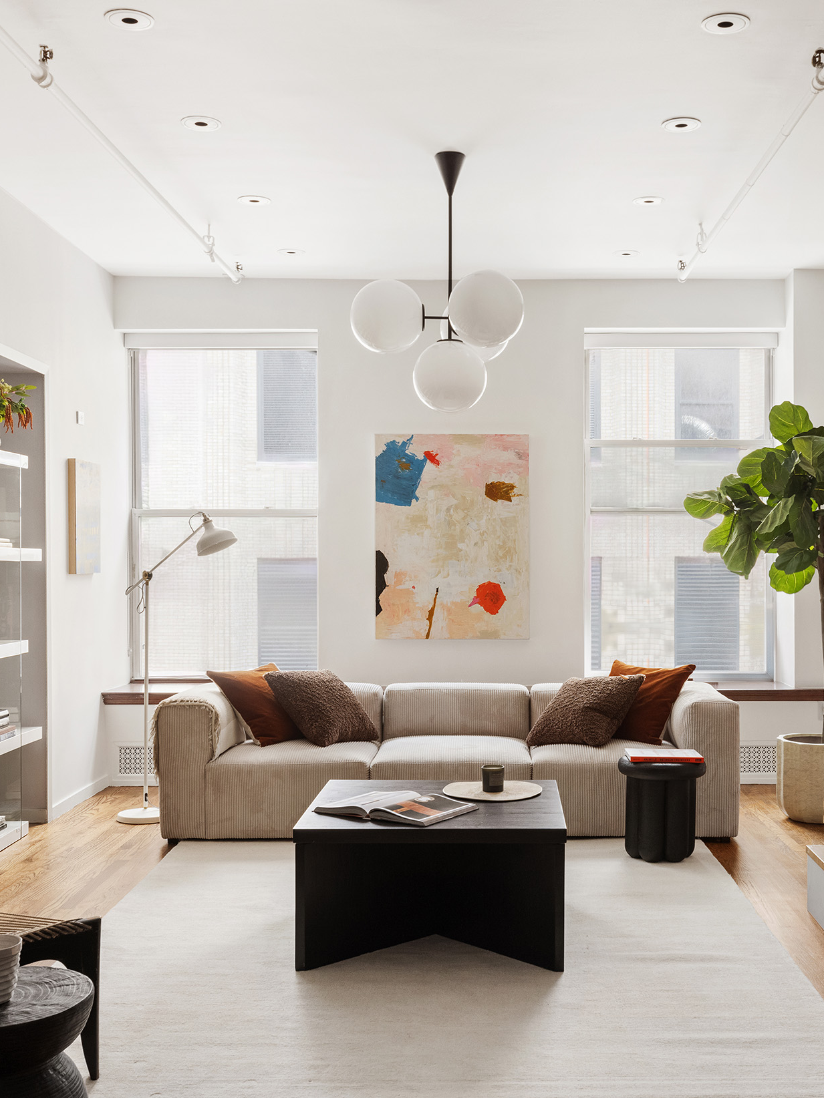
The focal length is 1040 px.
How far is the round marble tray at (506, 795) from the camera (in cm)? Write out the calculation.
Endpoints: (442, 792), (542, 790)
Physical size ≈ 35.1 cm
Size in pixels = √((542 − 442)² + (792 − 790)²) = 100 px
Depth = focal length × physical size ÷ size in pixels = 1040 × 35.1 ÷ 100 = 365.0 cm
